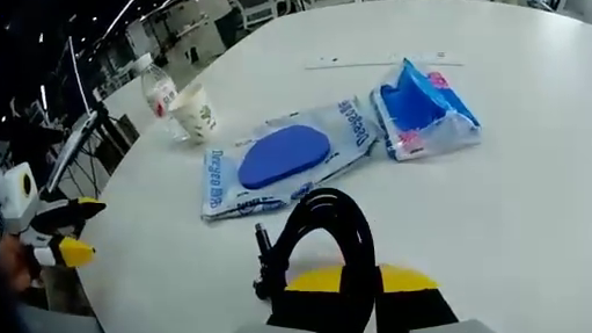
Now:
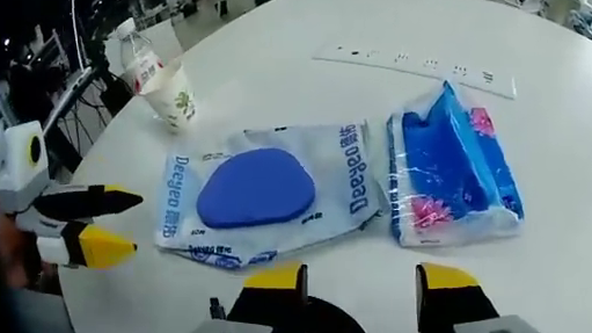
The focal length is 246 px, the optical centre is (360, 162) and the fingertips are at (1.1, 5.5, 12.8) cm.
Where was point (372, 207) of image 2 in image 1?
[372, 136]
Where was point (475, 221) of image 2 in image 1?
[440, 127]
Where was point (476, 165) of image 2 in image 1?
[438, 101]
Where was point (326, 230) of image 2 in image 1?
[343, 160]
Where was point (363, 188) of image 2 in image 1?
[363, 129]
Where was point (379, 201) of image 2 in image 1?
[376, 131]
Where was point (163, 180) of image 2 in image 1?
[204, 169]
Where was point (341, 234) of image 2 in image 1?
[355, 160]
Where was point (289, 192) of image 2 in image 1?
[311, 147]
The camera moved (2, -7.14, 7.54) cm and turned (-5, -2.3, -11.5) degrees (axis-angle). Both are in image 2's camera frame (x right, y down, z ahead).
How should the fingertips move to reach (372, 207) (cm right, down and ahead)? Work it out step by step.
Same point in image 1: (372, 136)
Lens distortion: small
With the camera's turn undone = (372, 136) rotated by (5, 2.3, 11.5) degrees = (389, 118)
Parallax in y = 118 - 207 = -89 px
Pixels from centre = 118 - 162 = -44 px
Depth = (focal length * move down - pixels from centre * move ahead) / parallax = (246 * (-7.14) - (-44) * 7.54) / (-89) = (-1756.44 - (-331.76)) / (-89) = -1424.68 / (-89) = 16.0 cm
Right of the camera = (x - centre x) * depth / focal length = (372 - 360) * 16.0 / 246 = 0.8 cm
Down from the camera = (y - centre y) * depth / focal length = (207 - 162) * 16.0 / 246 = 2.9 cm
From the fingertips = (right, down, depth) - fingertips = (0.8, 2.9, 16.0) - (1.1, 5.5, 12.8) = (-0.3, -2.6, 3.2) cm
Between the fingers? no
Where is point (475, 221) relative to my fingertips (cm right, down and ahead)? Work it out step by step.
Same point in image 1: (440, 127)
Lens distortion: too large to triangulate
Estimated depth ~ 13.8 cm
Right of the camera ~ 7.2 cm
Down from the camera ~ 3.7 cm
From the fingertips = (right, down, depth) - fingertips = (7.2, 3.7, 13.8) - (1.1, 5.5, 12.8) = (6.1, -1.8, 1.0) cm
Between the fingers? no
